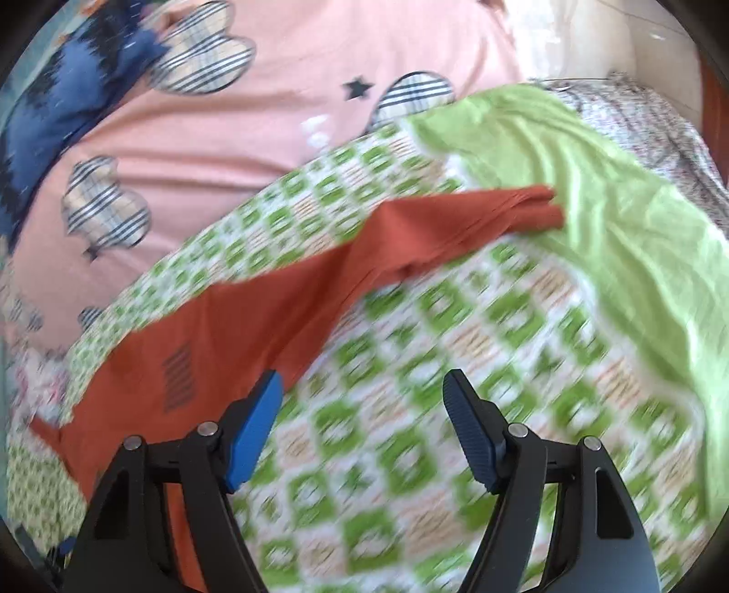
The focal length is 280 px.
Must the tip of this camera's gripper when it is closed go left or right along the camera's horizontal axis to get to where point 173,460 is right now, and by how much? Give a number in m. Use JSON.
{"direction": "left", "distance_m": 0.056}

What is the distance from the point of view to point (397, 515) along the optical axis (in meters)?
0.14

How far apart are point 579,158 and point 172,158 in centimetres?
59.0

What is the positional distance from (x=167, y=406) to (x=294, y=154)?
42.3 centimetres

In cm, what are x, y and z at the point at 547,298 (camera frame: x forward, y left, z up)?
(18.6, -14.7, 0.0)

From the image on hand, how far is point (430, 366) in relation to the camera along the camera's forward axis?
0.20 meters

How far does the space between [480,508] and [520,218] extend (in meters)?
0.24

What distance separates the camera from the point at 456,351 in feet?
0.66

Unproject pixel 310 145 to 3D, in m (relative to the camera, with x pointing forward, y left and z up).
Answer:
(0.391, 0.081, 0.242)

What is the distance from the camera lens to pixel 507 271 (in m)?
0.22

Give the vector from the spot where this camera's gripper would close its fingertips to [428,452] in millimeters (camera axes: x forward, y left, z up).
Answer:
(35, -44, -68)

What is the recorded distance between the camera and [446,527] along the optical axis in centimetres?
12.4

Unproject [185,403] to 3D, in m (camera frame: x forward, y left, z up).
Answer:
(0.287, 0.227, -0.135)

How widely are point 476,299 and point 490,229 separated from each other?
7.4 cm

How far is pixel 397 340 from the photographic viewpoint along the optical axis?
227 millimetres

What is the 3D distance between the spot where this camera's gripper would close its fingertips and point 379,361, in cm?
9.6

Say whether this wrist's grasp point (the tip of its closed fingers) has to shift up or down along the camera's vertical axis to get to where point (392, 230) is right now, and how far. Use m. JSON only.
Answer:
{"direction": "up", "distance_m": 0.096}

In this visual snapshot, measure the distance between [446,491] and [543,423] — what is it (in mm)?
77

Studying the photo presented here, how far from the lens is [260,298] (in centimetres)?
28.2

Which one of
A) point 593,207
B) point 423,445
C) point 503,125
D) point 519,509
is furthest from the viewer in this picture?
point 503,125

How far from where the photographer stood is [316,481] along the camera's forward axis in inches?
7.10

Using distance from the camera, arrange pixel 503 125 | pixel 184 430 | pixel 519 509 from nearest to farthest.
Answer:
pixel 519 509 < pixel 184 430 < pixel 503 125

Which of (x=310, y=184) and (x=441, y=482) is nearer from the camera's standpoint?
(x=441, y=482)

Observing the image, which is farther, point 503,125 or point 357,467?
point 503,125

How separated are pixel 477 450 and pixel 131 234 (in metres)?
0.56

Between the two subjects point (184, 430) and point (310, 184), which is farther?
point (310, 184)

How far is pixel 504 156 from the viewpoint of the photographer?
0.939 feet
